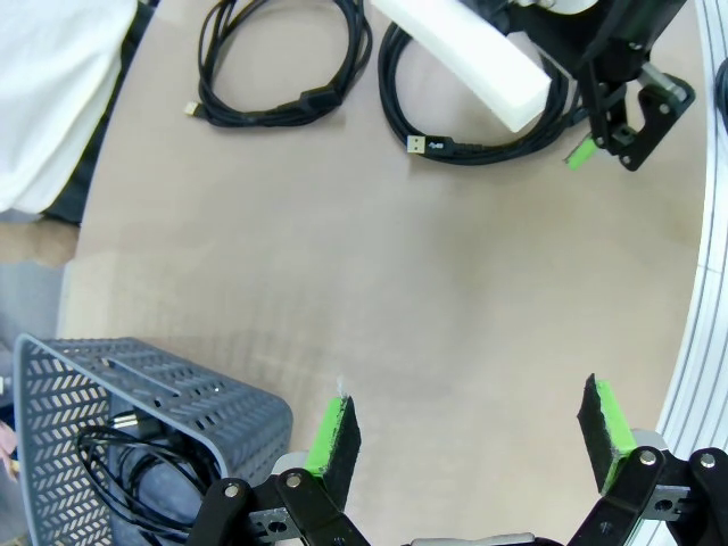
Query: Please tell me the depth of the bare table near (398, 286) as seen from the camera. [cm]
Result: It's about 31.4 centimeters away.
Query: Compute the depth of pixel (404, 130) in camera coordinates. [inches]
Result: The camera is 12.0 inches from pixel (404, 130).
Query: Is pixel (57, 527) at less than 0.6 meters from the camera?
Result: yes
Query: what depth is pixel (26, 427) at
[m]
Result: Close to 0.255 meters.
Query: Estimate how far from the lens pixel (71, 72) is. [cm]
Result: 31.0 centimeters.
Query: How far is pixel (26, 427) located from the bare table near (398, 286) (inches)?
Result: About 13.8 inches apart.
